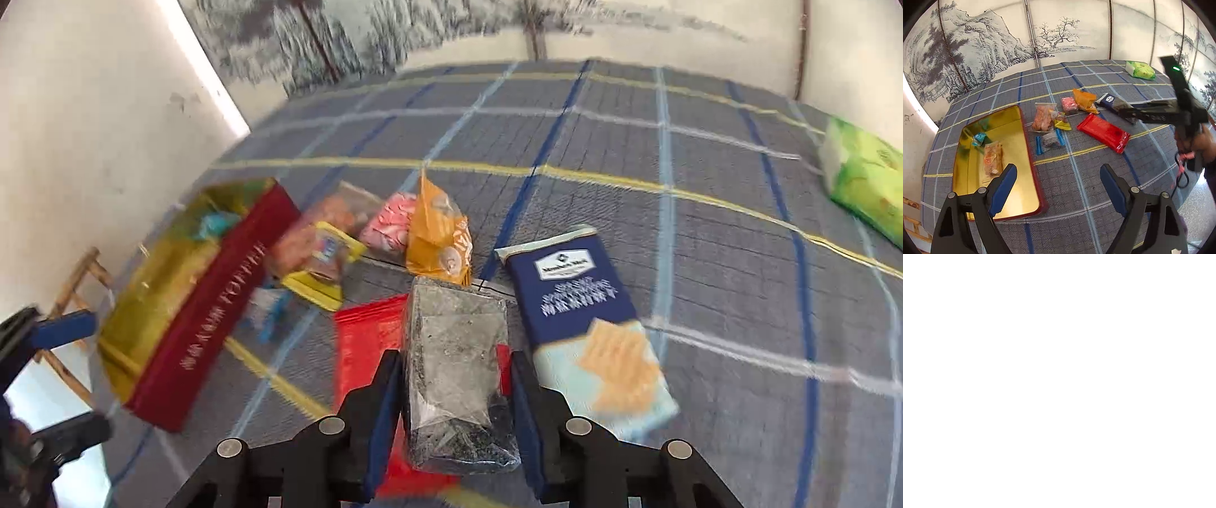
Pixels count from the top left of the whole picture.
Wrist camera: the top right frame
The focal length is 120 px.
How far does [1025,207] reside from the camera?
6.88 inches

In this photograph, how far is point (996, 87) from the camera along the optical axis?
46.8 centimetres

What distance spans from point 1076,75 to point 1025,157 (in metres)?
0.370

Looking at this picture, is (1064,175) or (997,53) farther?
(997,53)

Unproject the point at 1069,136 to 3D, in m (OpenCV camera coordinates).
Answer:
(0.024, 0.008, 0.260)

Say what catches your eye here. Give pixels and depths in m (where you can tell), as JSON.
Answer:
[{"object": "checked tablecloth", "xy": [1078, 175], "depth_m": 0.204}, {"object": "clear biscuit packet", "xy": [993, 156]}, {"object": "teal sweet", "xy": [978, 137], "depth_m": 0.251}, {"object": "pink packet", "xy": [1069, 104], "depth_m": 0.290}, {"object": "orange pouch", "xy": [1084, 100], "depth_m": 0.279}, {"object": "green tissue pack", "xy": [1140, 71], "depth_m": 0.391}]

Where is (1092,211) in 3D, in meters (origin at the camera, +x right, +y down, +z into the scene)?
(0.054, 0.128, 0.160)

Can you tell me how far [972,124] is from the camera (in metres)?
0.258

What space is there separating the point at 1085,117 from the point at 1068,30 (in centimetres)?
59.8

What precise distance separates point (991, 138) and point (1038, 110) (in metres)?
0.144

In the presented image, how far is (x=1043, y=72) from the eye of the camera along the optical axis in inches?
19.55

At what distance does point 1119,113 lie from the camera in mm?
223

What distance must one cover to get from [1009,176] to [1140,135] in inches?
11.09

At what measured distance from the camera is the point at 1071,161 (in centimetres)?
22.3

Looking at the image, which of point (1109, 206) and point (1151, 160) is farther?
point (1151, 160)

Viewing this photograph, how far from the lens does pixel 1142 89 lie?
1.174 ft

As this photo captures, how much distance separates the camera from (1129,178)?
18.4cm

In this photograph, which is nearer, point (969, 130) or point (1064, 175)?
point (1064, 175)
